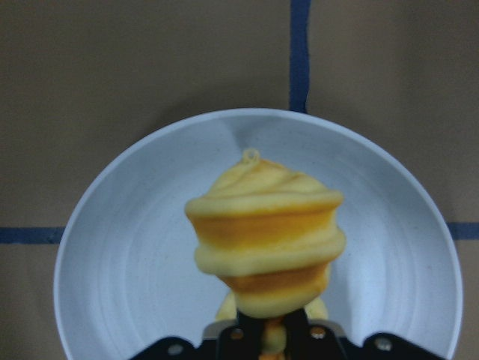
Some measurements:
<question>left shift needed to align gripper with the plate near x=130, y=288? True or false?</question>
<answer>True.</answer>
<question>Quick one: depth of the plate, in cm? Tell me briefly.</question>
<answer>Approximately 19.1 cm.</answer>
